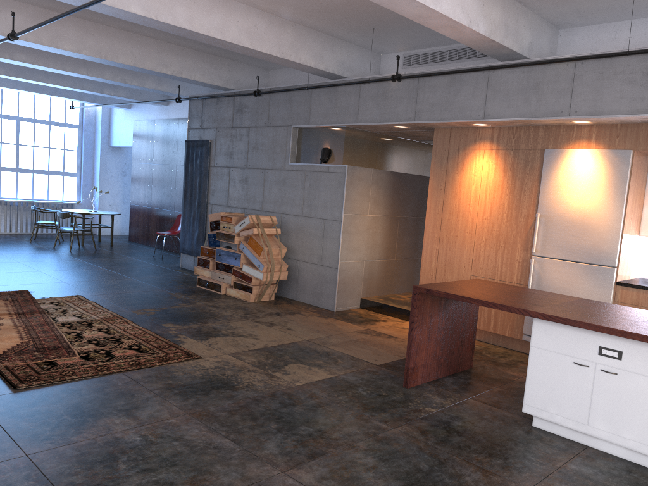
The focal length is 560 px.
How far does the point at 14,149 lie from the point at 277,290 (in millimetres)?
9739

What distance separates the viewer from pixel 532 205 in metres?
6.65

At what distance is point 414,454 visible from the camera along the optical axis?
152 inches

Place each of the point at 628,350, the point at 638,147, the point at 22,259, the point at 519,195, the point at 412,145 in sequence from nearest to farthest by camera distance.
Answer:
the point at 628,350 → the point at 638,147 → the point at 519,195 → the point at 412,145 → the point at 22,259

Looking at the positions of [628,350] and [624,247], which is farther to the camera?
[624,247]

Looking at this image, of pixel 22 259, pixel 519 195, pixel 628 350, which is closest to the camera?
pixel 628 350

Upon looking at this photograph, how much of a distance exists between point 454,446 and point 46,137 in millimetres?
14780

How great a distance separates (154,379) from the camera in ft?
16.0

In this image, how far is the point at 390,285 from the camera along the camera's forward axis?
9133mm

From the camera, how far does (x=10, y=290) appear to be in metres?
7.89

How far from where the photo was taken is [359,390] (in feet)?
16.5

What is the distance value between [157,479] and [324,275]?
5281 mm

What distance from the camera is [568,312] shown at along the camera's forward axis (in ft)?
14.4

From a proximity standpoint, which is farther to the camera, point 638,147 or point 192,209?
point 192,209

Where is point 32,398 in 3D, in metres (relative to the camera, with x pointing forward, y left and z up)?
(4.26, 2.40, -1.09)

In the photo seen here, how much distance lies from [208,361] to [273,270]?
2983mm

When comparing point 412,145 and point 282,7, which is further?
point 412,145

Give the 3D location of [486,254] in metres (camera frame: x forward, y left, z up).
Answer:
(7.08, -1.75, 0.01)

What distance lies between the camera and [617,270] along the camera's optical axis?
6.01m

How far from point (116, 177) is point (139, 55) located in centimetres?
781

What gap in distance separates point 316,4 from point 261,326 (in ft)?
13.1

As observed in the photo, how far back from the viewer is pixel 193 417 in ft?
13.7

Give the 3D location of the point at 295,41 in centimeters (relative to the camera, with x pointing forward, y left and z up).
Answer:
(763, 72, 291)
